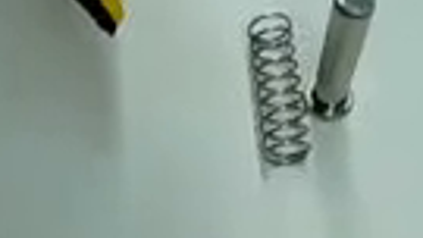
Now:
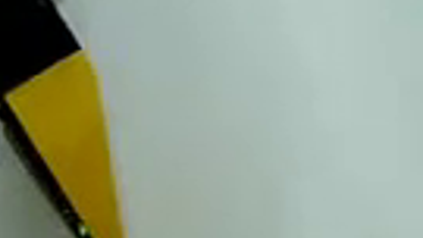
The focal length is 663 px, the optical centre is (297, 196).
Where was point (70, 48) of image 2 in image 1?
out of view
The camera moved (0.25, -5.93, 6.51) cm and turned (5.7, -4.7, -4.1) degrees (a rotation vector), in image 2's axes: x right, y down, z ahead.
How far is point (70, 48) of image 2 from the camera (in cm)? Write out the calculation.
Same point in image 1: out of view, so can't triangulate
Estimated depth ≈ 14.6 cm
